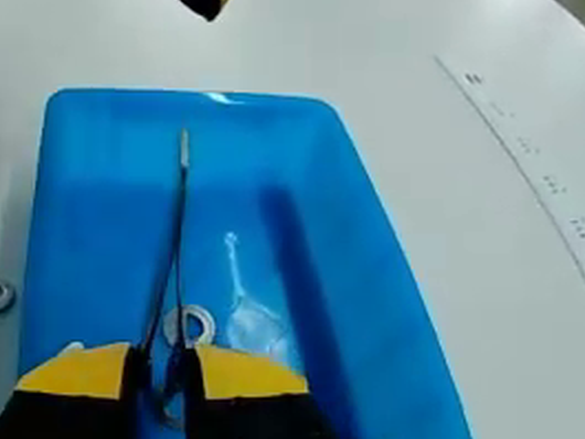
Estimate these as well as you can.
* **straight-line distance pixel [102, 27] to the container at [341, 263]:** 235 millimetres
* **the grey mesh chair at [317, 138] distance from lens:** not in view
